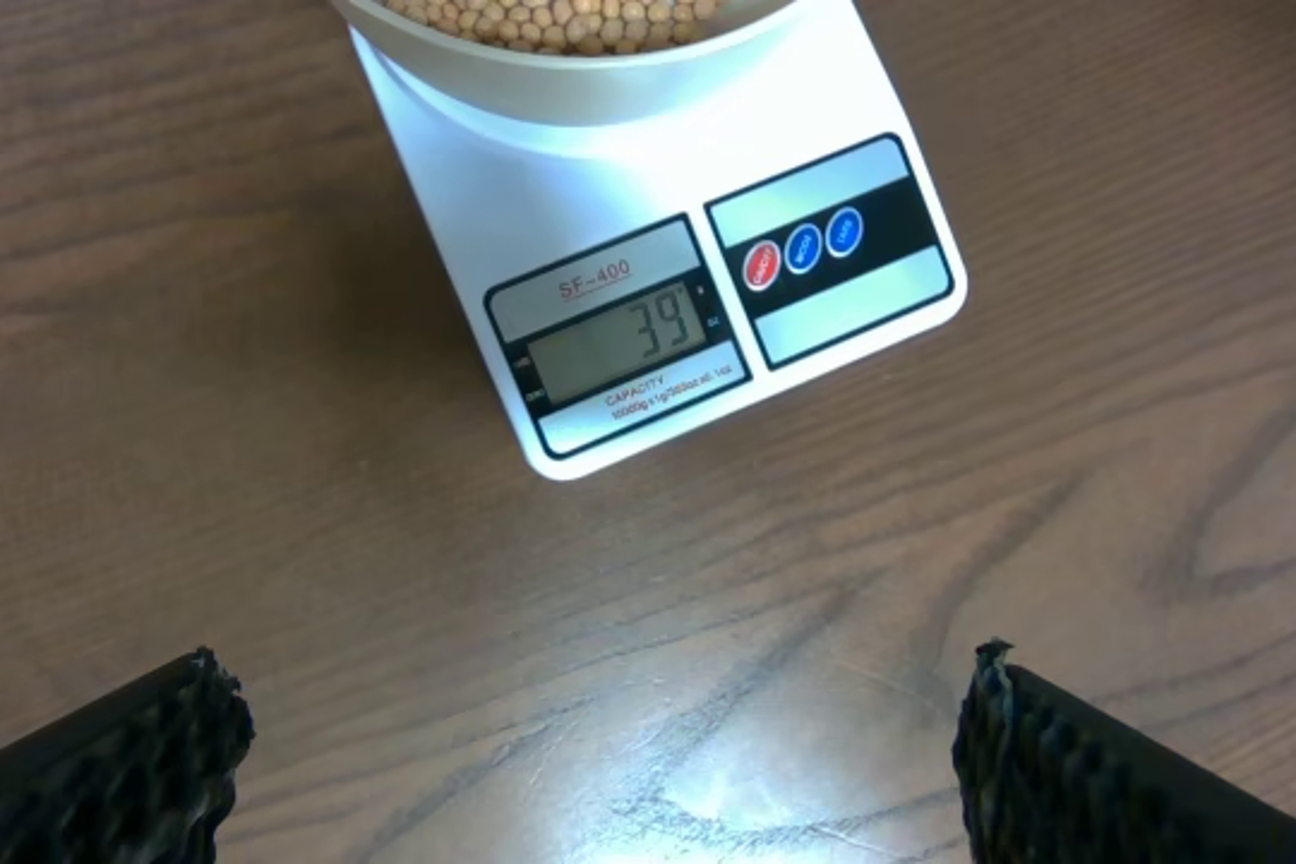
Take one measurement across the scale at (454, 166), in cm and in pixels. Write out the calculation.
True size ~ 14.9 cm
Edges: (447, 265), (888, 81)
Apparent size = sqrt((888 - 447)**2 + (265 - 81)**2) = 478 px
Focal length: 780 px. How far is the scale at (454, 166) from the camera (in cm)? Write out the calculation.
Distance = focal length * true size / apparent size = 780 * 14.9 / 478 = 24.3 cm
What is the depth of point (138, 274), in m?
0.25
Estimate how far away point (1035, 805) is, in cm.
8.4
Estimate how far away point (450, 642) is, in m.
0.24
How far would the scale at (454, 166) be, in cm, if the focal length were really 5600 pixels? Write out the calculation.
Distance = focal length * true size / apparent size = 5600 * 14.9 / 478 = 174.6 cm
